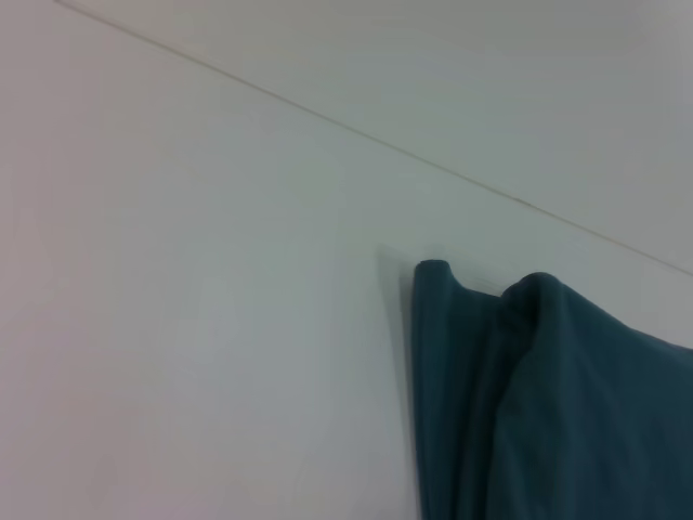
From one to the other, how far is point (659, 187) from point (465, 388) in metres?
0.26

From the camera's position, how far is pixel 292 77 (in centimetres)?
32.0

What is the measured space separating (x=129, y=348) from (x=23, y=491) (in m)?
0.05

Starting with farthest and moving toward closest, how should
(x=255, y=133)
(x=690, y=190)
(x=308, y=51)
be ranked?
(x=690, y=190) > (x=308, y=51) > (x=255, y=133)

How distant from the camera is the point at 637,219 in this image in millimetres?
393

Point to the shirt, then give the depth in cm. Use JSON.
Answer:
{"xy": [541, 402], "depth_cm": 25.4}

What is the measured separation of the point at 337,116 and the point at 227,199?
8.9 cm

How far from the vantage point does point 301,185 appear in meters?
0.28

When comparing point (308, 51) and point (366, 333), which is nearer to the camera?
point (366, 333)

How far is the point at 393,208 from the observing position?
298 millimetres

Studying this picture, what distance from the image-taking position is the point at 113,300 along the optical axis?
0.686ft

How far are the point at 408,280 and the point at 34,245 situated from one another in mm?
143

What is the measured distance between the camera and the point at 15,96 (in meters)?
0.24

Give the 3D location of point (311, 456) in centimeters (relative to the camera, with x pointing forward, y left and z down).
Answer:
(21.0, 0.9, 6.1)

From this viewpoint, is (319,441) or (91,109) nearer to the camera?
(319,441)

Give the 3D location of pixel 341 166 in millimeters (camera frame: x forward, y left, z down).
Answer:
(299, -1, -44)

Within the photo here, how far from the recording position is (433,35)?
0.41 metres

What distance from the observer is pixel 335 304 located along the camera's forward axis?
0.820 ft
